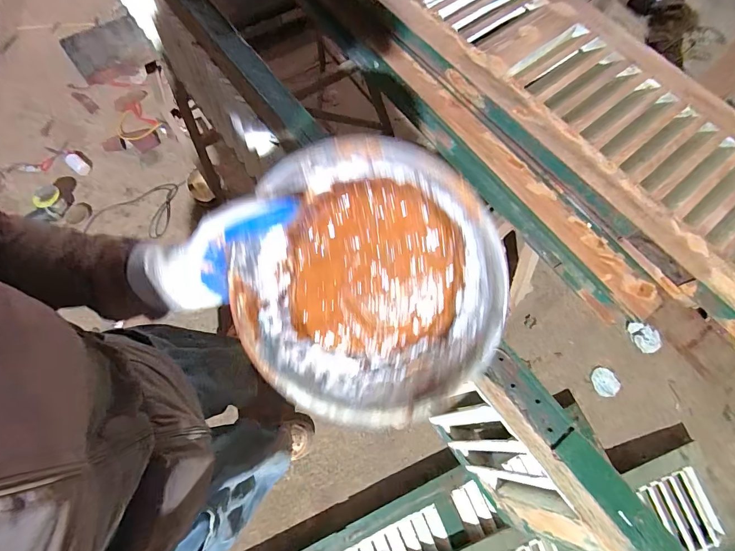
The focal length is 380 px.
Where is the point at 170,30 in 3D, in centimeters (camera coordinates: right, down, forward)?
(-31.8, -39.5, 60.6)

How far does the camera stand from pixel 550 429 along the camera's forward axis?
36.1 centimetres

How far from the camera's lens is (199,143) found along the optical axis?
47.01 inches

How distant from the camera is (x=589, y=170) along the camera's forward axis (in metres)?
0.61

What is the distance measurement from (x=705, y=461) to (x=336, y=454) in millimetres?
1208

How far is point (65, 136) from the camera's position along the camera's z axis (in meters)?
1.55

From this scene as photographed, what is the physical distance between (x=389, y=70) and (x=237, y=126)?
17.34 inches

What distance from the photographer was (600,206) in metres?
0.61

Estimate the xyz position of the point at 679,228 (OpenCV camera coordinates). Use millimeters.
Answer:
(471, -72, 576)

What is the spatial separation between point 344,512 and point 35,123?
6.541 feet

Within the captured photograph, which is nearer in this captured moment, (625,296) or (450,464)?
(625,296)

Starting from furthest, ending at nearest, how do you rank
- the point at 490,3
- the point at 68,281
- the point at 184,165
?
the point at 184,165, the point at 490,3, the point at 68,281

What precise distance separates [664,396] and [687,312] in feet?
1.06

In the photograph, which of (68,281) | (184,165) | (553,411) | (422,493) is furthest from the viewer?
(184,165)

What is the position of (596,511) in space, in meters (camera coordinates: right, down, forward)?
(0.210, 0.217, 0.349)

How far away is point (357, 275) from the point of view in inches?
13.88

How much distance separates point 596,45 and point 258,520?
1.49 m

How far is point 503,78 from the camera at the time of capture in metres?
0.67

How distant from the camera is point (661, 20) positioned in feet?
6.73

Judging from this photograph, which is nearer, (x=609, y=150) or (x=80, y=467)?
(x=80, y=467)

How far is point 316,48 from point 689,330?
73.34 inches

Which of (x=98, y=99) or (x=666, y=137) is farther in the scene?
(x=98, y=99)

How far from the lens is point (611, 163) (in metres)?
0.61
